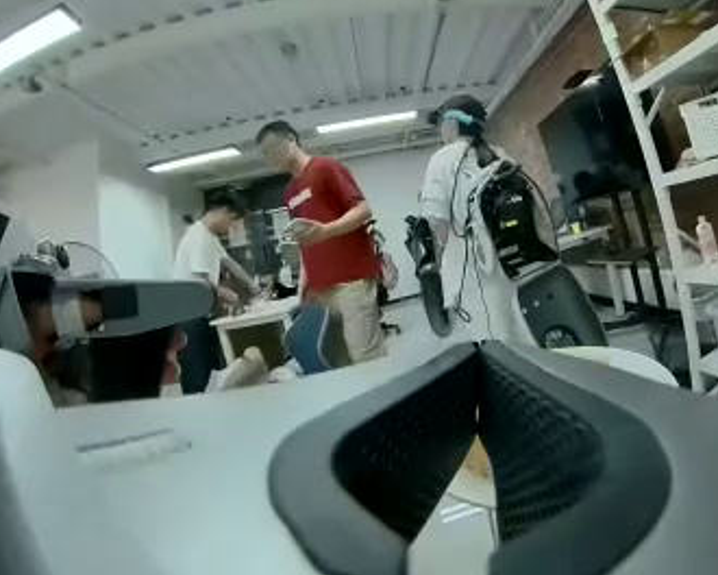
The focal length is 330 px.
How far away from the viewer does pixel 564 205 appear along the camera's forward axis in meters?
2.038

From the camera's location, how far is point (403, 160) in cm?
462.9

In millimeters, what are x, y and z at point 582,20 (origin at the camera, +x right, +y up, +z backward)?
(1497, 1881, -1475)

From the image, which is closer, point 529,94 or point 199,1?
point 199,1

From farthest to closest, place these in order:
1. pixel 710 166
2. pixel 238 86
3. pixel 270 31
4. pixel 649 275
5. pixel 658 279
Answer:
pixel 238 86 → pixel 270 31 → pixel 649 275 → pixel 658 279 → pixel 710 166

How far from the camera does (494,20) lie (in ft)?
7.022

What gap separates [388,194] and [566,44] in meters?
3.236

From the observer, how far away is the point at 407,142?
453.9 cm

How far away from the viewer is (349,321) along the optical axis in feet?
5.207

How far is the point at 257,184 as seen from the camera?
5.111m

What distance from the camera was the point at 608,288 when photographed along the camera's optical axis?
7.369 ft

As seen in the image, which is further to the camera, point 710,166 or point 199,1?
point 199,1

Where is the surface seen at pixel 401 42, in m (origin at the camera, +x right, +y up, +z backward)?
(0.247, 2.189, -2.500)

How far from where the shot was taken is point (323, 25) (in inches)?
86.29

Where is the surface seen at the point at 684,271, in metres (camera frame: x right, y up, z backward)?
(1.233, -0.028, -0.906)

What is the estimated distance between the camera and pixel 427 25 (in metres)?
2.229

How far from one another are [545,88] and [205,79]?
321.3cm

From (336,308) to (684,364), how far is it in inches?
65.68

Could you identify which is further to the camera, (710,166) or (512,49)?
(512,49)

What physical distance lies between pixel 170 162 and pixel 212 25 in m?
2.173

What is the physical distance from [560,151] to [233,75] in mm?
2975

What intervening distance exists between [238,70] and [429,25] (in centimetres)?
180.9

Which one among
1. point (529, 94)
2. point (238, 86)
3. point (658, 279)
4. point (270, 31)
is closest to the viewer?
point (658, 279)
